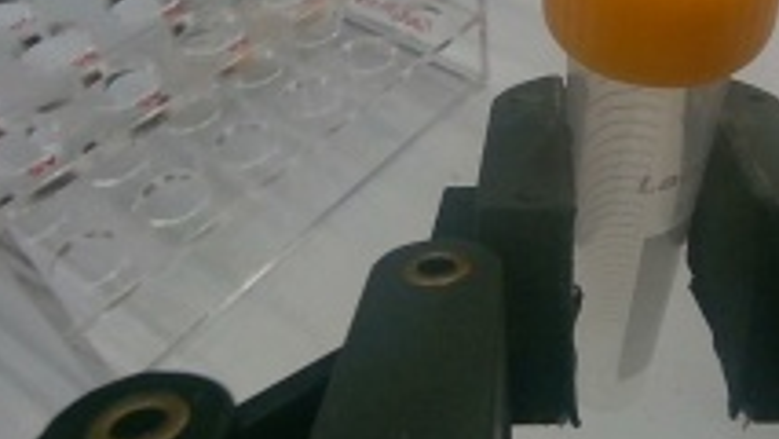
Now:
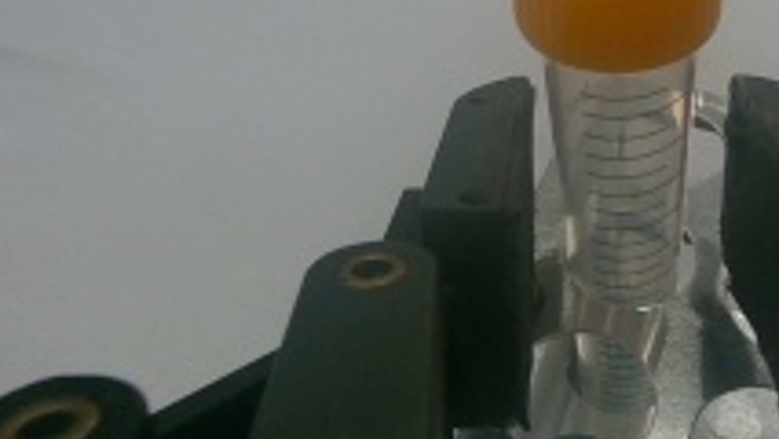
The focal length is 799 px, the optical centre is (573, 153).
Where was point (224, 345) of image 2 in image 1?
hidden
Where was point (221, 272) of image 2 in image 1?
hidden
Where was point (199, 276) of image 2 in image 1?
hidden
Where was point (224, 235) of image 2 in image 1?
hidden
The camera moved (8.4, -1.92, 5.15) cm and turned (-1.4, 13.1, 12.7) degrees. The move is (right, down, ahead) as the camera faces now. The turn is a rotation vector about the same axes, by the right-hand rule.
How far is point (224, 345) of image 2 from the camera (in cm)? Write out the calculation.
In image 1: hidden, so can't triangulate
Estimated depth ~ 18.2 cm
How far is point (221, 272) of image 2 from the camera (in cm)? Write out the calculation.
In image 1: hidden, so can't triangulate
Estimated depth ~ 19.6 cm
